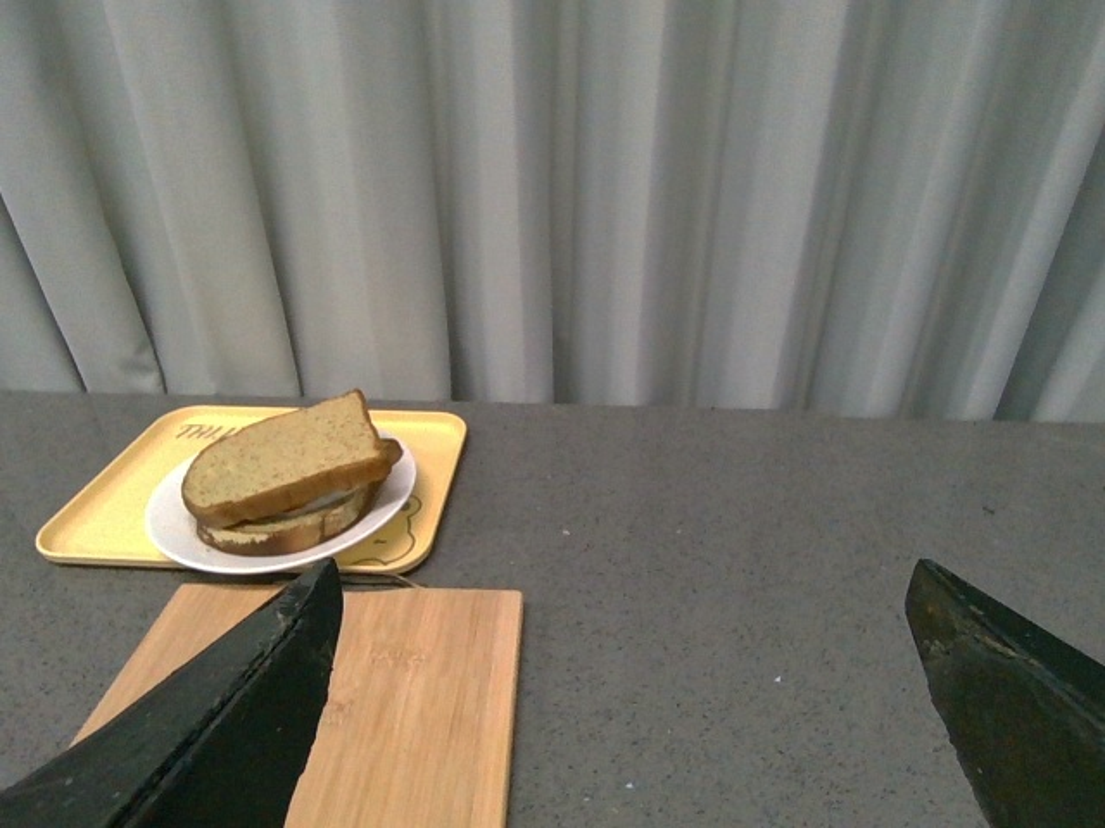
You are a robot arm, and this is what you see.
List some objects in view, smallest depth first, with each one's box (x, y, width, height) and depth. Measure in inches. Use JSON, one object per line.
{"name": "wooden cutting board", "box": [76, 585, 445, 243], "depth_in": 14.9}
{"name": "bread sandwich", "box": [181, 390, 221, 165], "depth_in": 19.3}
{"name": "white plate", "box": [145, 445, 271, 129], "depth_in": 20.2}
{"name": "yellow tray", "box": [36, 405, 430, 169], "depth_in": 22.0}
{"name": "gray curtain", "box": [0, 0, 1105, 421], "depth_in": 25.8}

